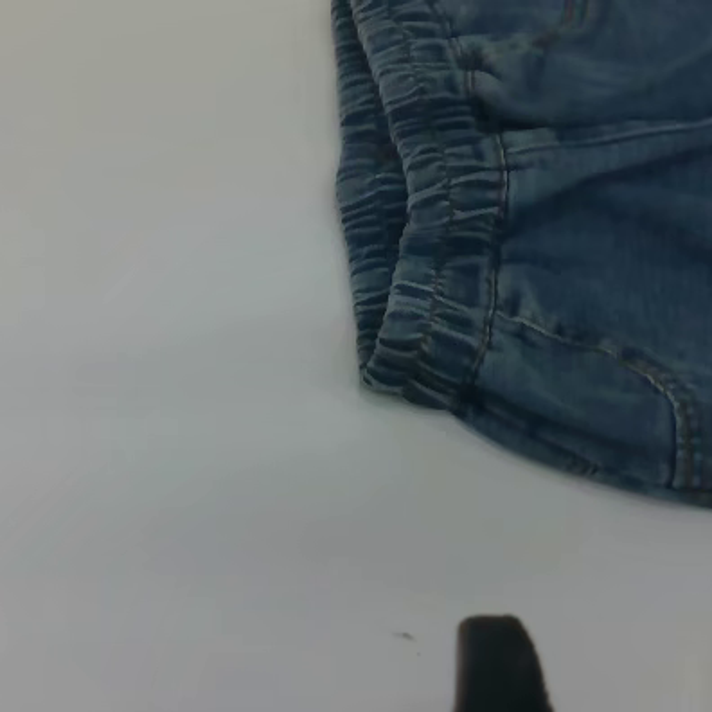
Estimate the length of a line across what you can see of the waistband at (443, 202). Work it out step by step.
Physical span ≈ 6.7 cm
Edges: (341, 205), (506, 201)
Span in the image = √((506 − 341)² + (205 − 201)²) = 165 px
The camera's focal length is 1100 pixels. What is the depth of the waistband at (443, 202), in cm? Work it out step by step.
Distance from the camera = focal length × physical span / span in the image = 1100 × 6.7 / 165 = 44.7 cm
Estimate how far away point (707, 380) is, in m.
0.41
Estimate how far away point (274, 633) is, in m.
0.39
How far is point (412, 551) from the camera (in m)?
0.40
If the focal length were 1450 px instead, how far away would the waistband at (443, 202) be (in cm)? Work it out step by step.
Distance from the camera = focal length × physical span / span in the image = 1450 × 6.7 / 165 = 58.9 cm
